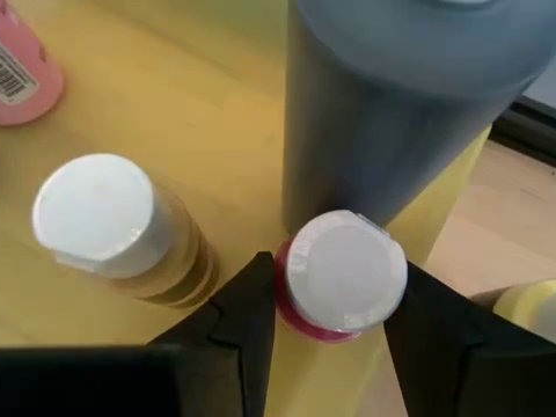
Prompt: How far is the small red paint bottle at (x=341, y=278) to the white cap at (x=112, y=232) (cm)?
Response: approx. 5.1 cm

Prompt: How far is the tall grey squeeze bottle at (x=414, y=104) to the spot at (x=248, y=256) (cm)?
Response: approx. 13.7 cm

Prompt: How far is the spot at (x=90, y=222) to the spot at (x=323, y=146) (cm)?
Response: approx. 5.5 cm

Prompt: How far is the spot at (x=357, y=282) to the spot at (x=348, y=172) (cm)?
Response: approx. 2.6 cm

Prompt: How far is the spot at (x=210, y=207) to the spot at (x=214, y=109) (cm)?
Response: approx. 5.7 cm

Prompt: Let me know the depth of the tall grey squeeze bottle at (x=414, y=104). Report lengths in cm.
Response: approx. 6.0 cm

Prompt: Work out how far the spot at (x=323, y=146) is from the camera's viewpoint. Report lengths in cm.
Response: approx. 8.6 cm

